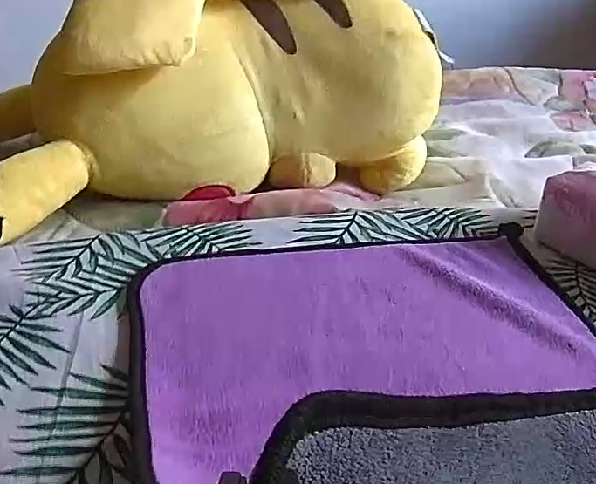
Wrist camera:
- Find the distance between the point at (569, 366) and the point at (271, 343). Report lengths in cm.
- Roughly 17.2 centimetres.
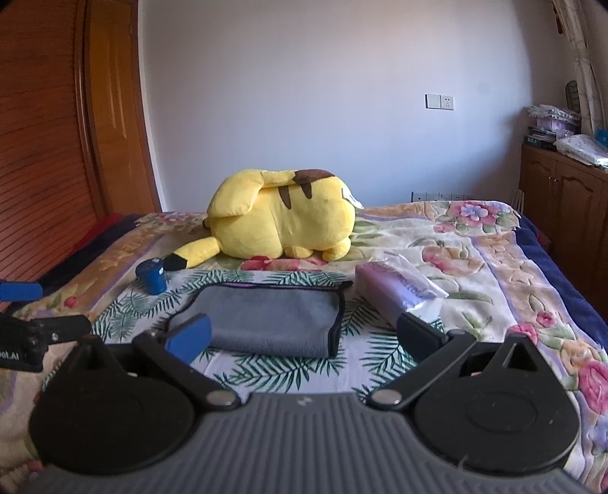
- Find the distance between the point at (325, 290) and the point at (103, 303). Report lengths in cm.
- Roughly 53.0 centimetres.
